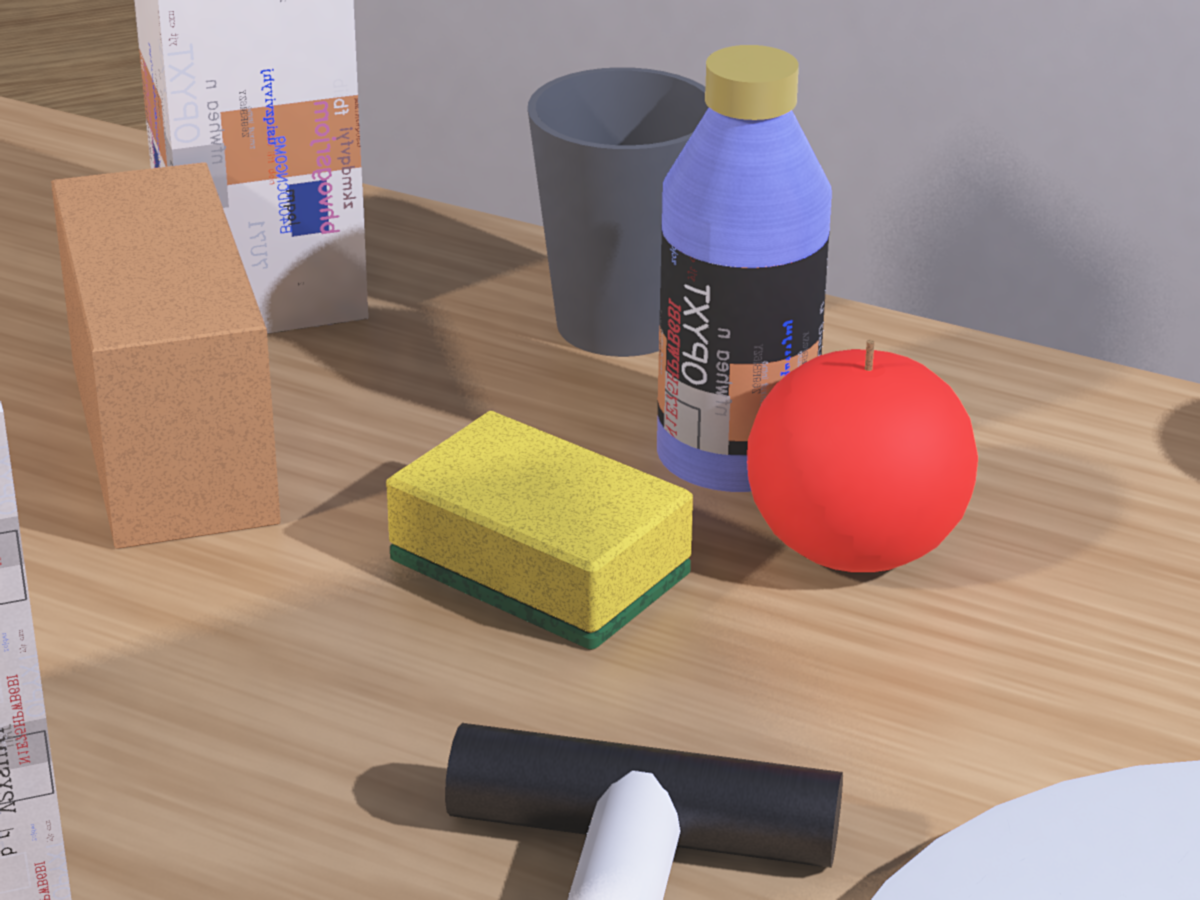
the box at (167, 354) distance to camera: 81.0 cm
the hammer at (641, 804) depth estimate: 69.8 cm
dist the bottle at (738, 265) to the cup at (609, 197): 9.6 cm
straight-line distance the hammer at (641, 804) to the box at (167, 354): 22.7 cm
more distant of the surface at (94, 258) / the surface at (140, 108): the surface at (140, 108)
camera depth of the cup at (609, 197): 90.9 cm
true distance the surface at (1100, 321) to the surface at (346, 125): 50.3 cm
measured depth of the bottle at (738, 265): 82.9 cm
